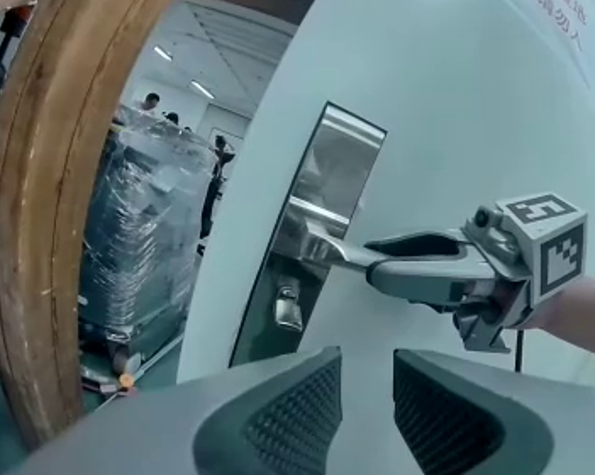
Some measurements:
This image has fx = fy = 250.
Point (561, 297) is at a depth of 7.1 inches.
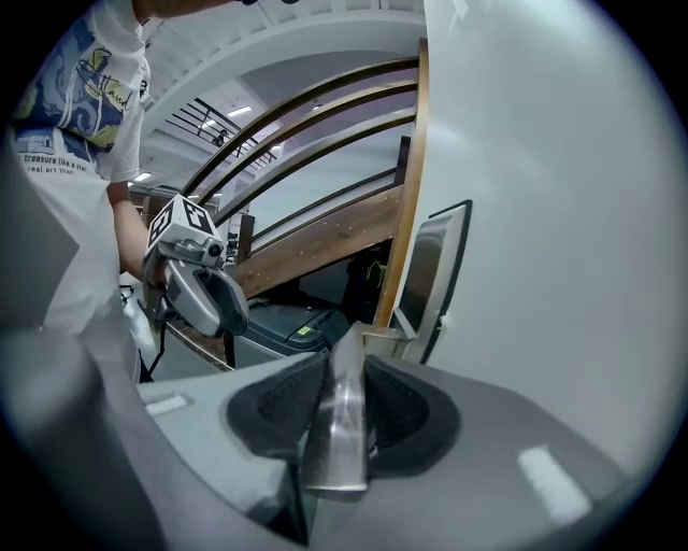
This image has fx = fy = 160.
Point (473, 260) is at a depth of 3.1 inches.
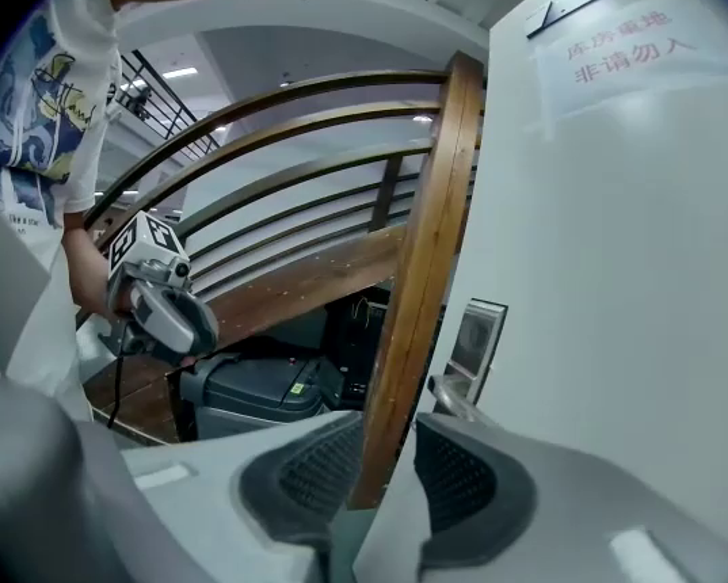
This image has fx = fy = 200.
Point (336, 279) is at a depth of 30.6 inches.
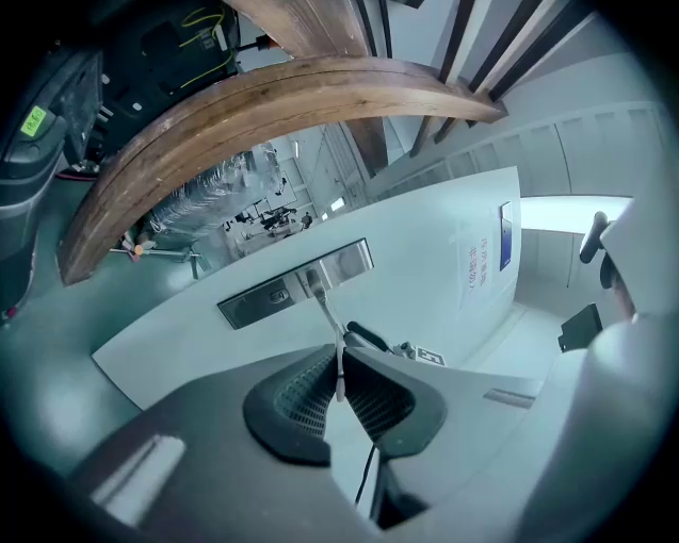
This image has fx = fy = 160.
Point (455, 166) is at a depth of 43.4 inches.
